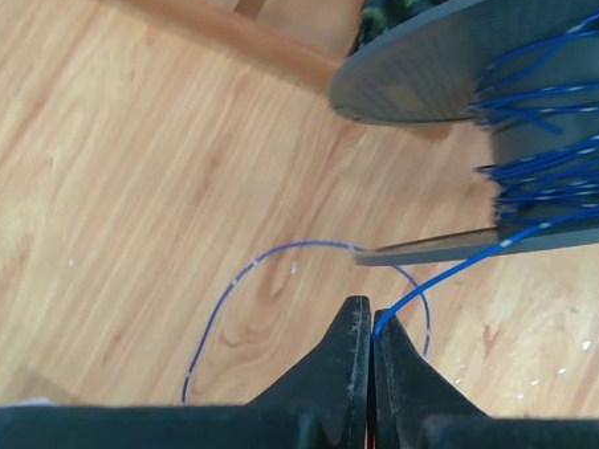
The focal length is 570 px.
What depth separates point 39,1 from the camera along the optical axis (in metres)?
0.48

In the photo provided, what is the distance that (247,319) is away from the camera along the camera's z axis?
419mm

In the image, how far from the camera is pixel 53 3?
48.2 centimetres

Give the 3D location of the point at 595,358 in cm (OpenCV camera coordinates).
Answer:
(21.3, 9.6, 38.4)

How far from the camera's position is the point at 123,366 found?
42.4 cm

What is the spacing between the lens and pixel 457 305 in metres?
0.40

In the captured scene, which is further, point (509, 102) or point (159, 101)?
point (159, 101)

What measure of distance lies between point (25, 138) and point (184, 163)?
0.12m

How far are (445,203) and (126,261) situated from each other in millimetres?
239

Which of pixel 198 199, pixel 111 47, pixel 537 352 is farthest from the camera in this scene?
pixel 111 47

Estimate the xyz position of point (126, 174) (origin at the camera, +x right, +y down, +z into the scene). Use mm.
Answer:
(-127, -37, 449)

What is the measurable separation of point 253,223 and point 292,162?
0.05m

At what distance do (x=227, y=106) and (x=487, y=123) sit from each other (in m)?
0.28

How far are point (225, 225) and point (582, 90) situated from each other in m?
0.30

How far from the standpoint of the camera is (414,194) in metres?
0.42

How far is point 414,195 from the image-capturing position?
421 mm

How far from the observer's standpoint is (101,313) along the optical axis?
0.43 m

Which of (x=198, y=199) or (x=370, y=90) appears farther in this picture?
(x=198, y=199)

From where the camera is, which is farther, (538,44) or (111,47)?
(111,47)

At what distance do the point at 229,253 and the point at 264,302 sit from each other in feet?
0.14

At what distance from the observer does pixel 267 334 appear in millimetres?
415

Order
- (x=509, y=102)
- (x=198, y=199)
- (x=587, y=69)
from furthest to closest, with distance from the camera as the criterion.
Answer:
(x=198, y=199), (x=509, y=102), (x=587, y=69)

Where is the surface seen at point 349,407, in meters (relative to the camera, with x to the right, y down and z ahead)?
(0.007, 0.026, 0.080)
